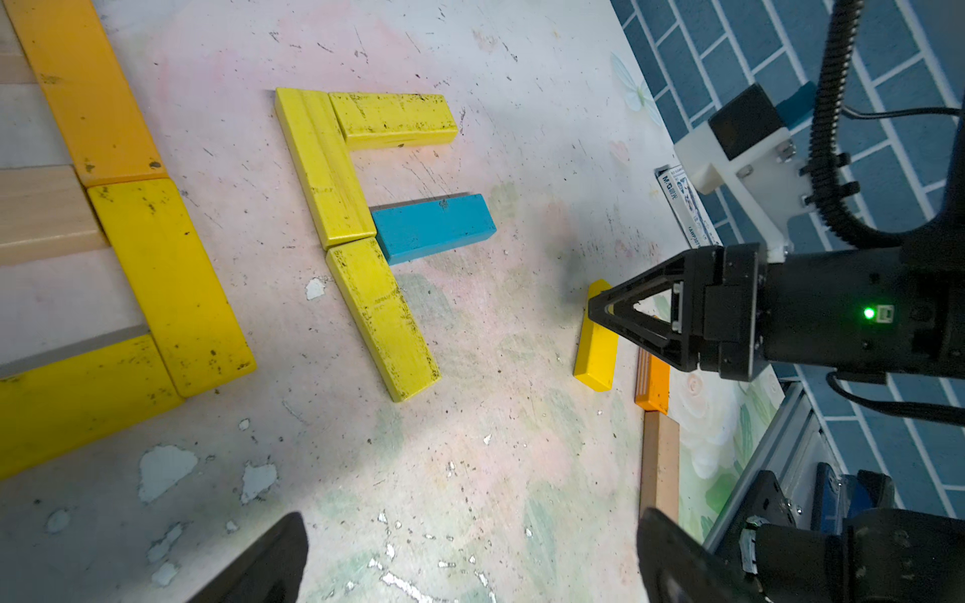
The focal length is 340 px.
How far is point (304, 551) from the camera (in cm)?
9.2
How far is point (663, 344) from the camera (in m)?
0.216
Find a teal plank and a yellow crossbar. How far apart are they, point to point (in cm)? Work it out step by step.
Teal plank: at (433, 226), depth ≈ 22.3 cm
Yellow crossbar: at (393, 118), depth ≈ 22.7 cm
Offset across the image ≈ 7.5 cm
Depth offset = 22.7 − 22.3 = 0.4 cm
Straight-line distance = √(offset across the image² + depth offset²) = √(7.5² + 0.4²) = 7.5 cm
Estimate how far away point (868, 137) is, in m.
0.406
